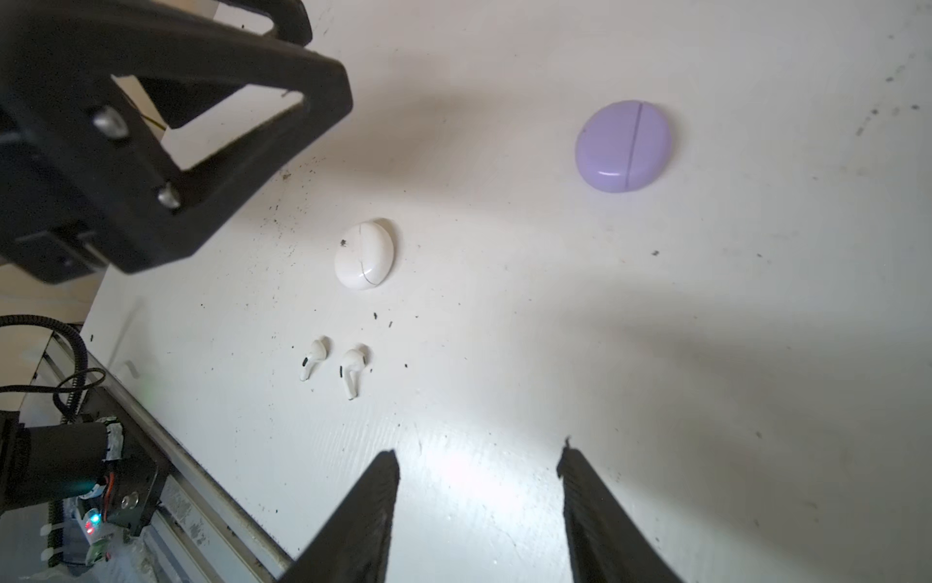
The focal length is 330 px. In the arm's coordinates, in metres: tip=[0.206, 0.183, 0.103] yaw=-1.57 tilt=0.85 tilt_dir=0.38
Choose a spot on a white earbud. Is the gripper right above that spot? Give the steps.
White earbud: at (318, 351)
Where the gripper would land: (544, 432)
Error right in the image: about -0.170 m
Error up in the image: about 0.050 m
Image right, in the arm's axes = (cos(yaw), sin(yaw)) = (cos(-1.57), sin(-1.57)) = (0.001, -1.000)
Image up, in the arm's axes = (-sin(yaw), cos(yaw)) = (1.000, 0.001)
Move = error right * image right + error up * image up = -0.170 * (0.001, -1.000) + 0.050 * (1.000, 0.001) = (0.050, 0.170) m
New position = tip + move = (0.206, 0.183) + (0.050, 0.170) = (0.256, 0.353) m
Distance to move = sqrt(0.050^2 + 0.170^2) = 0.177 m
Lined up (within 0.02 m)? 0.177 >= 0.02, so no
